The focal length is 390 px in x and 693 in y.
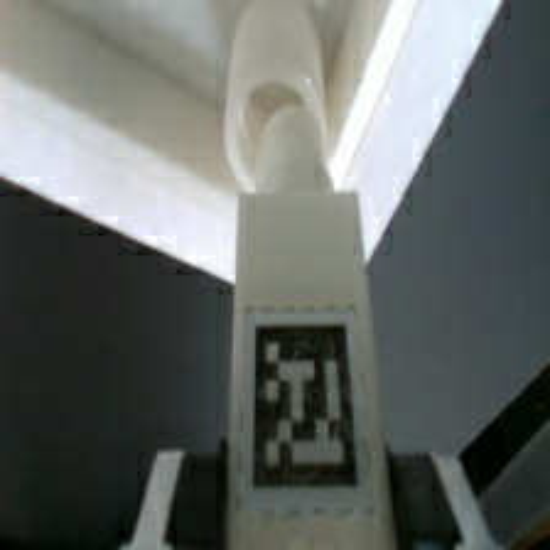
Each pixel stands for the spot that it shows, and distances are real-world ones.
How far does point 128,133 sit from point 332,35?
0.072m

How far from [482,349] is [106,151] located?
8.09 inches

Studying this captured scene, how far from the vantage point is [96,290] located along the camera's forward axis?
20.7 centimetres

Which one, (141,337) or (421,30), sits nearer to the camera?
(421,30)

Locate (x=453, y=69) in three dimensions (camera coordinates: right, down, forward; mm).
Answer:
(51, -33, 114)

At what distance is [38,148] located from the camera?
0.128 meters

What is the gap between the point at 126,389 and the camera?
0.250 meters

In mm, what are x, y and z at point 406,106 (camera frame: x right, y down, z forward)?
(39, -28, 119)

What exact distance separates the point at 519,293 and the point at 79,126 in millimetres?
207

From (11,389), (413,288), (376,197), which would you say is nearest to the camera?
(376,197)

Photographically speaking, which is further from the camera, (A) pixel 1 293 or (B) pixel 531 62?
(A) pixel 1 293

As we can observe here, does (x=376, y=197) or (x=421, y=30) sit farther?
(x=376, y=197)

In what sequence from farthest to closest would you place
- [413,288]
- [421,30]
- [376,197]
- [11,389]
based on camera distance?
[11,389] → [413,288] → [376,197] → [421,30]

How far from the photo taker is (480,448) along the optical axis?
4.055 ft

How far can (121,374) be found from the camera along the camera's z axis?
0.793ft

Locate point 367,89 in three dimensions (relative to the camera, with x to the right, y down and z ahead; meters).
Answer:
(0.027, -0.031, 0.117)

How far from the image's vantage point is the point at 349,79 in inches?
4.89

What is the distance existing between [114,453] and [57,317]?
9.3 cm

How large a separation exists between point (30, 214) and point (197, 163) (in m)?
0.102

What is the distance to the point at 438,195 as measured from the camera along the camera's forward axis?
175 mm

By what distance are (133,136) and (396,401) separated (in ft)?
0.622

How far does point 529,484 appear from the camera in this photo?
90.9 centimetres

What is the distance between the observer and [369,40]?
0.115 metres
